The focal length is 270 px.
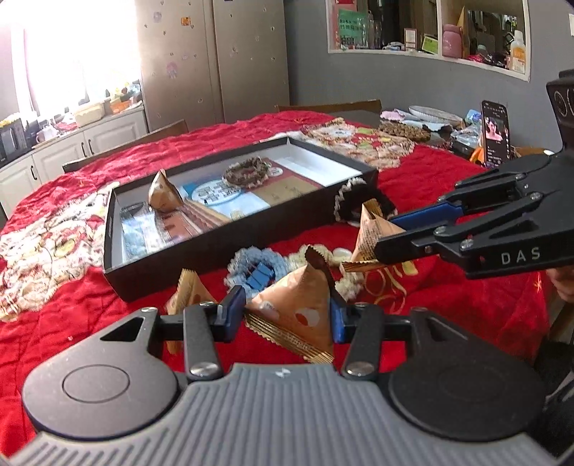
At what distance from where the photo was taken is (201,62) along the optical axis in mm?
1246

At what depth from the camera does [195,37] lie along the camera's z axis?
114.7cm

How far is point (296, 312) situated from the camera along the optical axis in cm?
13.0

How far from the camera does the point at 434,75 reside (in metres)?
0.807

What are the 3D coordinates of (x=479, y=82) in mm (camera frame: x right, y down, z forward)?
(698, -518, 657)

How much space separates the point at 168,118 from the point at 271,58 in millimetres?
730

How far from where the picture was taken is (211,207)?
0.336 metres

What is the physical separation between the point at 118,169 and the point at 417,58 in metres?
1.138

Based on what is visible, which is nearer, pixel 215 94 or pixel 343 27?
pixel 343 27

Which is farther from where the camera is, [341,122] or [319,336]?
[341,122]

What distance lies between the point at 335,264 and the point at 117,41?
236.1 cm

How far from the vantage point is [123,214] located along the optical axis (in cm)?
33.6

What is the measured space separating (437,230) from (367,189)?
165mm

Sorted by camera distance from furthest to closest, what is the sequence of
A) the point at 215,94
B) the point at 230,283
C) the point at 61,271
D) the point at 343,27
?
the point at 215,94 → the point at 343,27 → the point at 61,271 → the point at 230,283

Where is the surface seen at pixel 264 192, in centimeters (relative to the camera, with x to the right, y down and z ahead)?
(-2.6, -4.7, 35.8)

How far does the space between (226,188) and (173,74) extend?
1258 millimetres

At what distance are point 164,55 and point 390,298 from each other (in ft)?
5.048

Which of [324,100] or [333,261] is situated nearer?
[333,261]

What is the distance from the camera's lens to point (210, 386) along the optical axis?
0.050 m

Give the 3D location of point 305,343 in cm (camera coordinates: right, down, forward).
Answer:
(1.1, 6.0, 12.9)

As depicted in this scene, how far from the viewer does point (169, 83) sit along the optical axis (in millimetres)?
1220

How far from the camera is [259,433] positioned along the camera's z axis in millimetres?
38

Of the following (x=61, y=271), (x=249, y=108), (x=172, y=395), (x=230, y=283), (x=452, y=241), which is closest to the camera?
(x=172, y=395)
